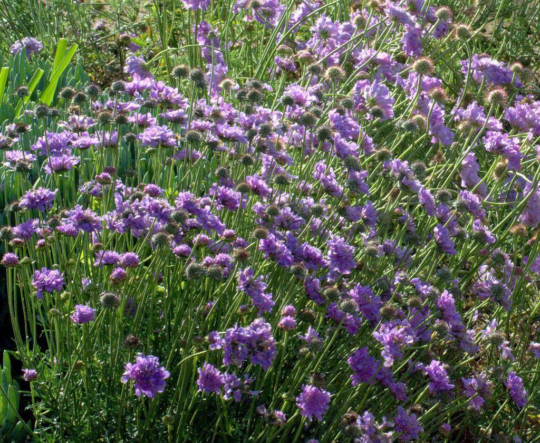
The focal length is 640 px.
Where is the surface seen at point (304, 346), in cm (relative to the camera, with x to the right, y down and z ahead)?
(11, 40, 204)

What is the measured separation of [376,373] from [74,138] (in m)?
1.34

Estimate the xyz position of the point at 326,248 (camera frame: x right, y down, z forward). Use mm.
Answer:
(208, 98, 2330)

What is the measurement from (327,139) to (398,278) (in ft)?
1.83

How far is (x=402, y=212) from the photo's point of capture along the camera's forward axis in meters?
2.64

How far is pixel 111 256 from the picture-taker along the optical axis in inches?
79.2

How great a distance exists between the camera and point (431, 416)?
220 cm

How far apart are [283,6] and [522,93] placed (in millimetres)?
1918

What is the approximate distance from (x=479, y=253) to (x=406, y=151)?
1.67ft

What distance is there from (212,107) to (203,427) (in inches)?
48.6

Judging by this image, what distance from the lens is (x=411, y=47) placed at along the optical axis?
10.6 feet

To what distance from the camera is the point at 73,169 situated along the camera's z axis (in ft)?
9.43

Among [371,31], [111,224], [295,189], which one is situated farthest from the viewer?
[371,31]

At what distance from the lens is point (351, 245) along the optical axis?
2344mm

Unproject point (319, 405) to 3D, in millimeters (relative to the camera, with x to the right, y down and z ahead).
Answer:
(143, 531, 1837)

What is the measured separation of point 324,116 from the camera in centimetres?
270

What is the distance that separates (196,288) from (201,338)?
20cm

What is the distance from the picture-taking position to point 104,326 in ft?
7.42

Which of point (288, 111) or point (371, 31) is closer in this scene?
point (288, 111)

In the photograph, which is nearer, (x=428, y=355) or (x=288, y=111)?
(x=428, y=355)

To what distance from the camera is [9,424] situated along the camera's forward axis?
2109 millimetres

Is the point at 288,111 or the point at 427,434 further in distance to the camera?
the point at 288,111

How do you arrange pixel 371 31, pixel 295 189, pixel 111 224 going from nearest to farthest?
pixel 111 224 < pixel 295 189 < pixel 371 31
